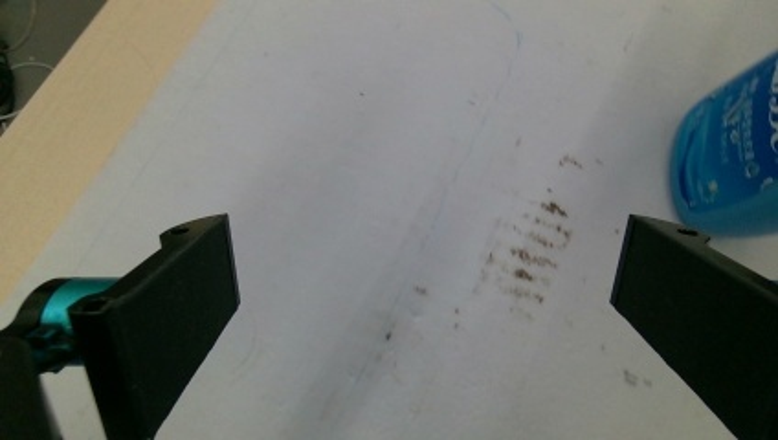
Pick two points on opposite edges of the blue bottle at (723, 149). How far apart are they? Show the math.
Real size ~ 8.3 cm
Endpoints: (723, 85), (723, 233)
Size in the image = 233 - 85 = 148 px
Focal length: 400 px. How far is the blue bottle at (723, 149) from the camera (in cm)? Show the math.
Distance from the camera = focal length * real size / size in the image = 400 * 8.3 / 148 = 22.4 cm
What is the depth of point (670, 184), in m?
0.24
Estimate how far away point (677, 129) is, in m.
0.25
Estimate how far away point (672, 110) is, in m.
0.26
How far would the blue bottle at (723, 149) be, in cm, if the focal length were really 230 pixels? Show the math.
Distance from the camera = focal length * real size / size in the image = 230 * 8.3 / 148 = 12.9 cm
